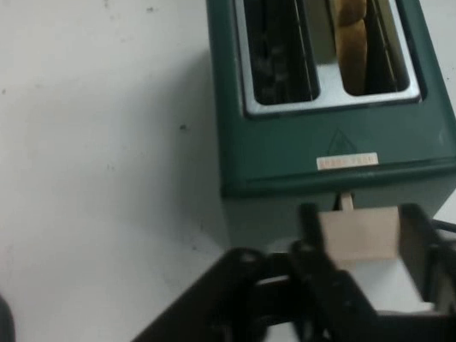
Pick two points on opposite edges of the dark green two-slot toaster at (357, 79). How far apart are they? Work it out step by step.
Actual size ≈ 12.1 cm
Opposite edges: (215, 91), (440, 73)
Size in the image = √((440 − 215)² + (91 − 73)²) = 226 px
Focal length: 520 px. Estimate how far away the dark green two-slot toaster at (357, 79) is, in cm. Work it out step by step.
Distance = focal length × actual size ÷ size in the image = 520 × 12.1 ÷ 226 = 27.8 cm
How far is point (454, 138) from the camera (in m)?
0.261
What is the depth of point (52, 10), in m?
0.500
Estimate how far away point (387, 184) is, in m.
0.257
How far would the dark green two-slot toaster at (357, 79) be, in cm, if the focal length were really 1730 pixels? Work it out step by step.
Distance = focal length × actual size ÷ size in the image = 1730 × 12.1 ÷ 226 = 92.6 cm
